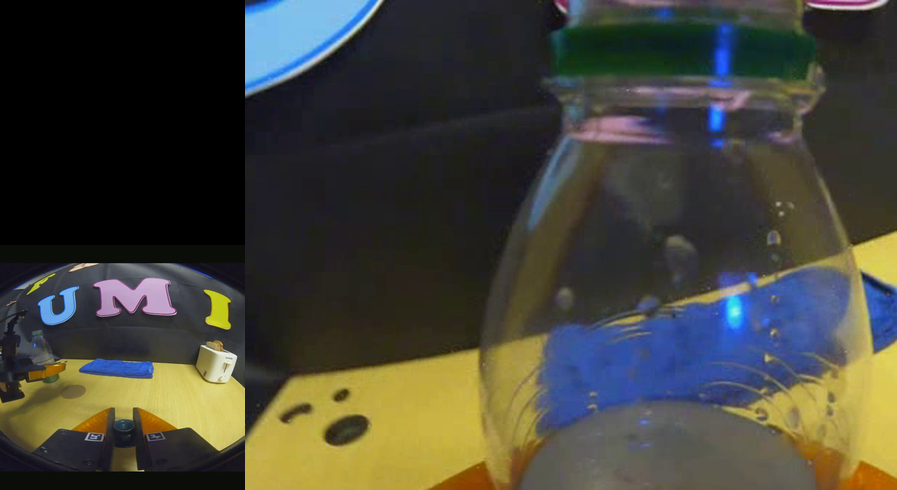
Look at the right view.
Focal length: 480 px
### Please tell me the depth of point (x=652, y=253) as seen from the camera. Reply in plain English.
It's 6.1 cm away.

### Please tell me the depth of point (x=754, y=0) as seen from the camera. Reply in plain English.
It's 5.6 cm away.

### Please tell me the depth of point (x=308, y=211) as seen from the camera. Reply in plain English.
It's 40.6 cm away.

